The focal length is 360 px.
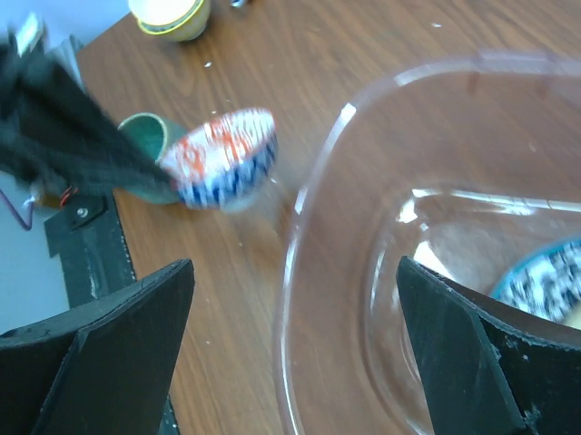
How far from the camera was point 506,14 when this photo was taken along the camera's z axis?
0.402 meters

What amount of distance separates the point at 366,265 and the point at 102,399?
32.3 cm

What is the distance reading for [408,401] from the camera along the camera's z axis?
1.098 ft

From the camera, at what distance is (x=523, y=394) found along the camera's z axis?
2.59 inches

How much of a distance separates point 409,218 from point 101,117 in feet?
0.967

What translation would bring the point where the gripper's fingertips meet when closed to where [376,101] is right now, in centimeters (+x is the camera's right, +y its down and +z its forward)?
(5.7, -10.4, 10.3)

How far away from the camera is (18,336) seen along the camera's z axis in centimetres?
7.1

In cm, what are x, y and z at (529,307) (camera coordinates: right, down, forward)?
(17.2, 6.3, 26.2)

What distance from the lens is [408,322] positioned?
134 millimetres

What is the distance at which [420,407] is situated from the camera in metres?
0.330

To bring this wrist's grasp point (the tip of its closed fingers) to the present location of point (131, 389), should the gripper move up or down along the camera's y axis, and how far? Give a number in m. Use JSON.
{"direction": "down", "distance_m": 0.027}

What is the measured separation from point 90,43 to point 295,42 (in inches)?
16.32

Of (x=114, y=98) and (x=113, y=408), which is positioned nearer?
(x=113, y=408)

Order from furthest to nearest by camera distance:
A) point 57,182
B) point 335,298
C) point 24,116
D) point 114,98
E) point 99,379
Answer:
point 114,98 > point 335,298 > point 57,182 > point 24,116 > point 99,379

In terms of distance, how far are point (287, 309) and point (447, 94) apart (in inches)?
7.37

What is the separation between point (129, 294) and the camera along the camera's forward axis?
102mm

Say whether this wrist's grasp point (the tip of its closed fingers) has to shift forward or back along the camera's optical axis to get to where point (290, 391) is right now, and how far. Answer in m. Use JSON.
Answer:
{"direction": "forward", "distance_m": 0.071}

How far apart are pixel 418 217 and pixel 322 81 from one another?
0.218 m

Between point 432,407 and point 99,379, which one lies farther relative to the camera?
point 432,407

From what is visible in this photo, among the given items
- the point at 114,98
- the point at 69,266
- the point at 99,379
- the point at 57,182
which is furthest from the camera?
the point at 114,98

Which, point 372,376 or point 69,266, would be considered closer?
point 372,376

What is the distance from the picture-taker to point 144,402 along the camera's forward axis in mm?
103

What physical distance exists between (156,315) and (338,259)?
295 mm

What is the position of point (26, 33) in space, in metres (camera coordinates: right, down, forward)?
(-0.152, -0.107, 0.199)

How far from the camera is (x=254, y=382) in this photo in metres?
0.387

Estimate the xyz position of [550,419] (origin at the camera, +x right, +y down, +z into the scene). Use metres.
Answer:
(0.045, 0.035, 0.063)

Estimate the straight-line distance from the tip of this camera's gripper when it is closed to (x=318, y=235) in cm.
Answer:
25.9
